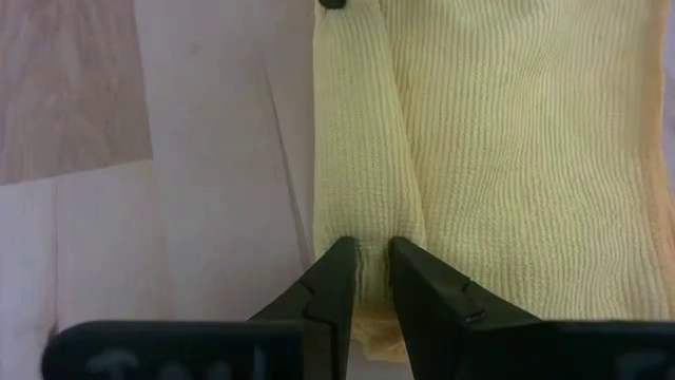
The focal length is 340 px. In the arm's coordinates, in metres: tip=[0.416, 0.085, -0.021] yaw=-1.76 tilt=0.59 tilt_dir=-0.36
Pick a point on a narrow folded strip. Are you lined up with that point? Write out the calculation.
Narrow folded strip: pixel (369, 228)
Spot straight below the gripper: (369, 249)
Offset right in the image ≈ -0.001 m
Offset up in the image ≈ 0.006 m
Image right, in the arm's axes = (cos(yaw), sin(yaw)) = (cos(-1.76), sin(-1.76)) = (-0.188, -0.982)
Image up, in the arm's axes = (-sin(yaw), cos(yaw)) = (0.982, -0.188)
Move = offset right · image right + offset up · image up = -0.001 · (-0.188, -0.982) + 0.006 · (0.982, -0.188) = (0.006, 0.000) m
Target = tip + move = (0.416, 0.085) + (0.006, 0.000) = (0.422, 0.085) m
Length of the move = √(0.006² + 0.000²) = 0.006 m
Lined up (within 0.02 m)? 0.006 < 0.02, so yes
